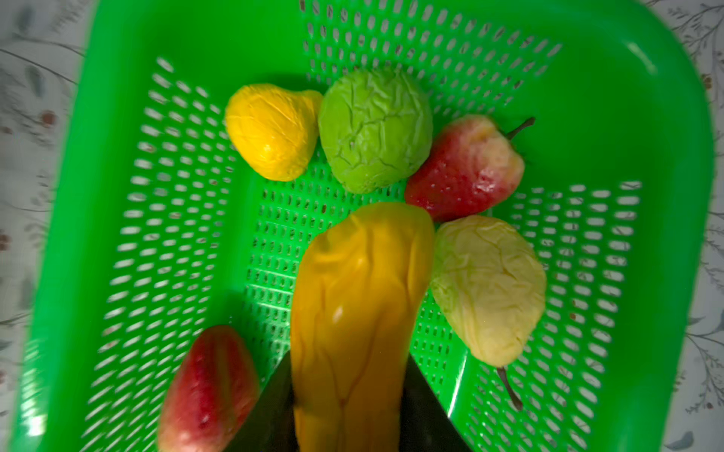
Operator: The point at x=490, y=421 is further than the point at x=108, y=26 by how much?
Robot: 3.0 inches.
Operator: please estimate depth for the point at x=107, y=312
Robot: 4.4 inches.
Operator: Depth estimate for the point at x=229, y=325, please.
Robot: 7.6 inches.
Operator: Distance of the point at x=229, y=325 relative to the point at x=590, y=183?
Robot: 9.9 inches.
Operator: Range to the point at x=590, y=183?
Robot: 5.7 inches.
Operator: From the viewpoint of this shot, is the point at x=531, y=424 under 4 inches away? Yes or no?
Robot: No.
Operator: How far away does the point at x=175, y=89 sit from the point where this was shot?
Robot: 4.8 inches.
